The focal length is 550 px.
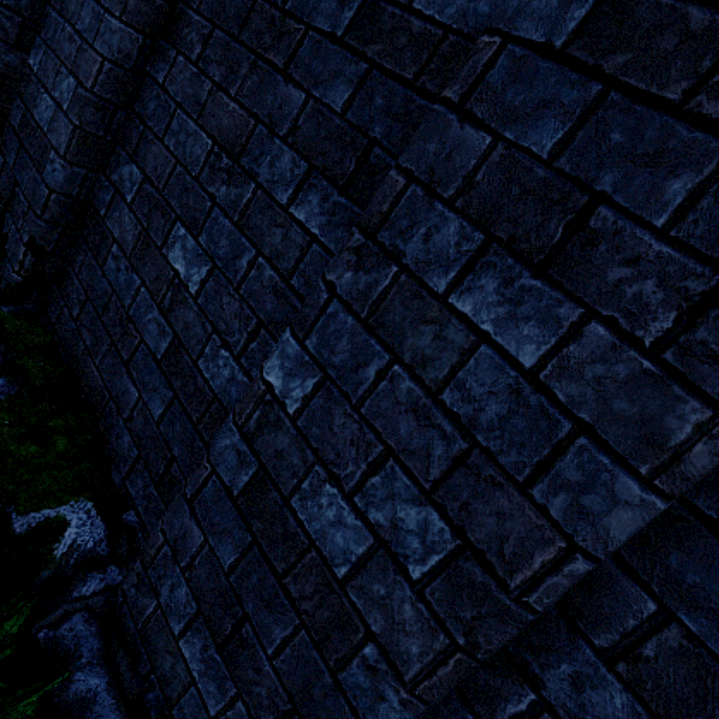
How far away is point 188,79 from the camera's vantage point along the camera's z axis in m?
2.50

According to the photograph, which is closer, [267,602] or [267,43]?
[267,602]

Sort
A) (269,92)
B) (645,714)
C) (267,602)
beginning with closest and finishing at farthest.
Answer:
(645,714) → (267,602) → (269,92)

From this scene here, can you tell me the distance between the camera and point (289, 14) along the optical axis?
2127mm

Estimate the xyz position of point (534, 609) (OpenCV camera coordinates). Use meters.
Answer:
(0.37, 0.54, 1.21)

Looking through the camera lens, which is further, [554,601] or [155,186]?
[155,186]

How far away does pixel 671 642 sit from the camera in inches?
48.0

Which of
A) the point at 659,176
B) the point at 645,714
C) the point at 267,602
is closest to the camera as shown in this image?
the point at 659,176

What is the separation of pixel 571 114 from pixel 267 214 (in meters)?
1.18

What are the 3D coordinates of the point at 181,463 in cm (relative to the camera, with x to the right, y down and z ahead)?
(-76, 44, 227)

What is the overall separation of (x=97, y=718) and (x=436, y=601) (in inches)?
54.3

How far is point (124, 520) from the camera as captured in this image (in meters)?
2.39

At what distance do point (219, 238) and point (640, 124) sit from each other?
159cm

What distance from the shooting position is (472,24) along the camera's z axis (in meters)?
1.65

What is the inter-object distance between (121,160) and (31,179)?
630mm

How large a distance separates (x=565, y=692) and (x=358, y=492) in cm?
66

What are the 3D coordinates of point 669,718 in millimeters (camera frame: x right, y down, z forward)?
(648, 757, 1207)

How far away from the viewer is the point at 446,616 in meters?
1.29

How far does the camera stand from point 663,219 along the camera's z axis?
3.66ft

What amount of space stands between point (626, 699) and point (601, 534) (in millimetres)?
435

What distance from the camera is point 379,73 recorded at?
6.03 ft

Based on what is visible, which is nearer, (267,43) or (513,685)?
(513,685)

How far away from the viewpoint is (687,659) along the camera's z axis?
1200 mm
